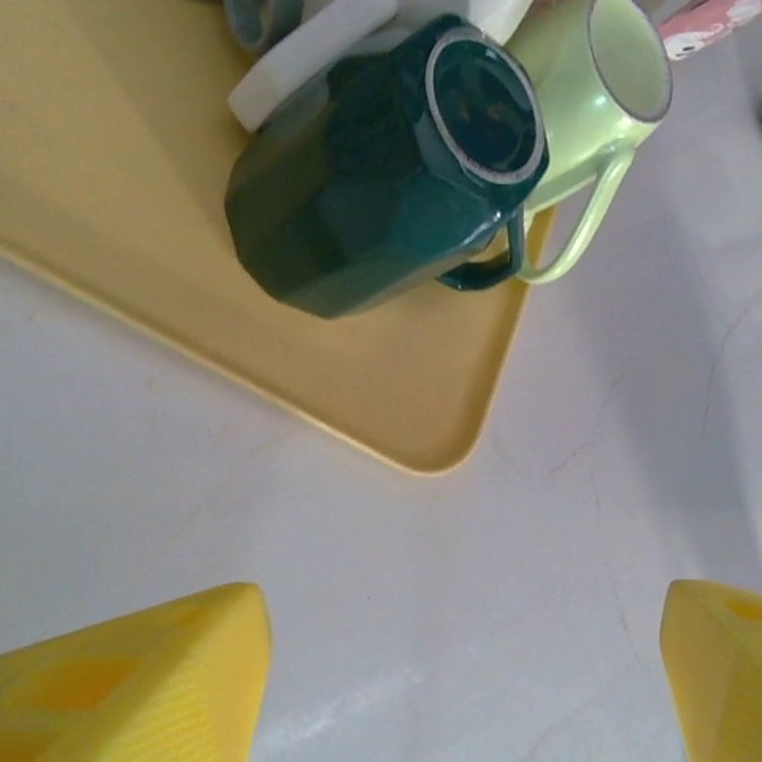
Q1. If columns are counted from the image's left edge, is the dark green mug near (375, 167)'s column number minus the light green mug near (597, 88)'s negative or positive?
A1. negative

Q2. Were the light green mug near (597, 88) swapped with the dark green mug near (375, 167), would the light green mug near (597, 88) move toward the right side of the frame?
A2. no

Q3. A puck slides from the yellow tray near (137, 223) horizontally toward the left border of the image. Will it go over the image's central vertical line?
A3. no

